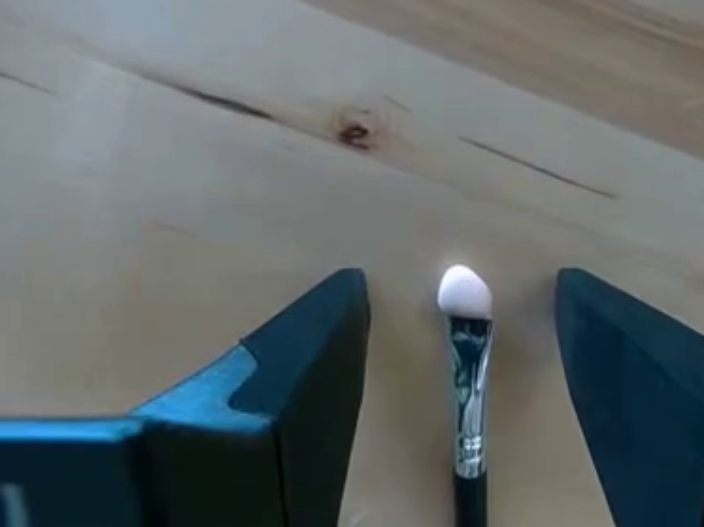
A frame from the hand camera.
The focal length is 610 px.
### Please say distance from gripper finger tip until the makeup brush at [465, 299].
0.010 meters away.

